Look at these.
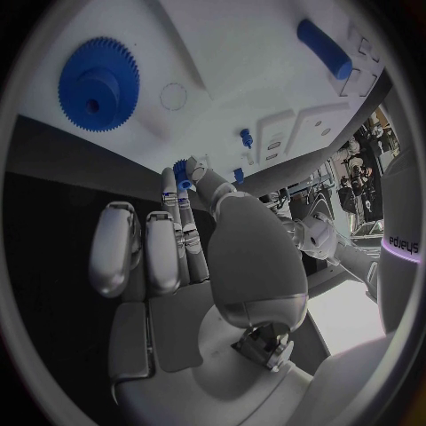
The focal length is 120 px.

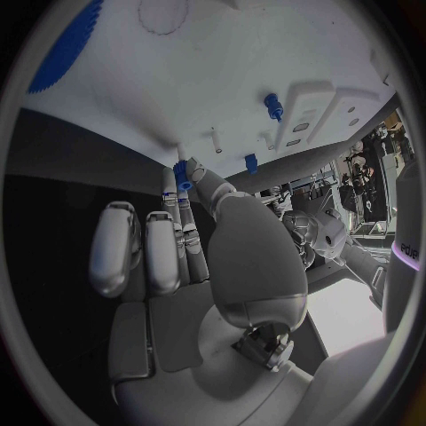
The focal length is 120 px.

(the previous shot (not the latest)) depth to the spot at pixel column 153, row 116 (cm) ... 9.1
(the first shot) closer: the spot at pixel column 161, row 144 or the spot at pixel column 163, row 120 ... spot at pixel column 163, row 120
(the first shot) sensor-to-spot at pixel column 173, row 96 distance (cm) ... 8.0
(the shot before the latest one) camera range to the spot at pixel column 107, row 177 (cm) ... 14.5
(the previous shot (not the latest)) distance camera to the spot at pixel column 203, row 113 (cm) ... 10.5
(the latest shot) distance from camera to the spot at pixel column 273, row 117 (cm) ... 8.7
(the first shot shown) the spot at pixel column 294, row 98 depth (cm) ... 9.5
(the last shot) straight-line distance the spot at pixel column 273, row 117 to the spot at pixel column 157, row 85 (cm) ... 9.6
